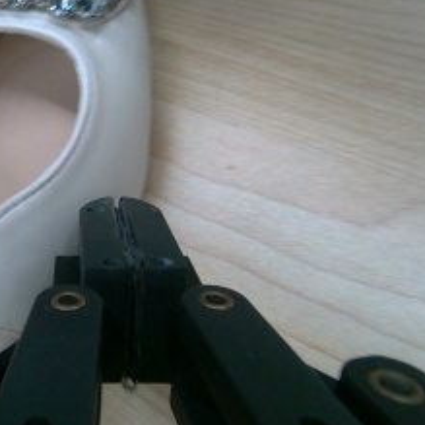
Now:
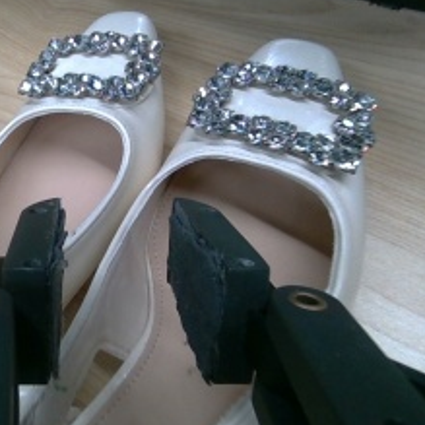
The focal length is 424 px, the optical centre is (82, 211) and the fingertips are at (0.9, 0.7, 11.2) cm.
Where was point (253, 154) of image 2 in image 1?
out of view
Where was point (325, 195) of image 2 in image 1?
[68, 48]
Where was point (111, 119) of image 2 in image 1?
out of view
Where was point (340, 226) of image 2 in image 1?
[83, 79]
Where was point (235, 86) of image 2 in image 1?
out of view
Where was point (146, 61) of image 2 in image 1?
out of view
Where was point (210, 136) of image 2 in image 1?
out of view
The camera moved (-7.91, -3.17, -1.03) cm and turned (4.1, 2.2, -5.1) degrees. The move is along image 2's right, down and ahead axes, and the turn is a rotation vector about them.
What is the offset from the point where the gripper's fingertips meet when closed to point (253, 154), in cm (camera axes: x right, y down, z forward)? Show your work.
Same point in image 1: out of view, so can't triangulate
Estimated depth ≈ 13.6 cm
Right of the camera = (x - centre x) × depth / focal length = (253 - 82) × 13.6 / 424 = 5.5 cm
Down from the camera = (y - centre y) × depth / focal length = (154 - 211) × 13.6 / 424 = -1.8 cm
From the fingertips = (right, down, depth) - fingertips = (5.5, -1.8, 13.6) - (0.9, 0.7, 11.2) = (4.6, -2.5, 2.4) cm
Between the fingers? no
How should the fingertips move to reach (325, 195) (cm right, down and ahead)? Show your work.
Same point in image 1: (68, 48)
Lens distortion: small
With the camera's turn undone = (68, 48) rotated by (-4.1, -2.2, 5.1) degrees = (65, 80)
Shift in x = 65 - 325 = -260 px
Pixels from centre = 65 - 82 = -17 px
Depth = (focal length × move right - pixels from centre × move ahead) / shift = (424 × (-7.91) - (-17) × (-1.03)) / (-260) = (-3353.84 - 17.51) / (-260) = -3371.35 / (-260) = 13.0 cm
Right of the camera = (x - centre x) × depth / focal length = (325 - 82) × 13.0 / 424 = 7.5 cm
Down from the camera = (y - centre y) × depth / focal length = (195 - 211) × 13.0 / 424 = -0.5 cm
From the fingertips = (right, down, depth) - fingertips = (7.5, -0.5, 13.0) - (0.9, 0.7, 11.2) = (6.6, -1.2, 1.8) cm
Between the fingers? no
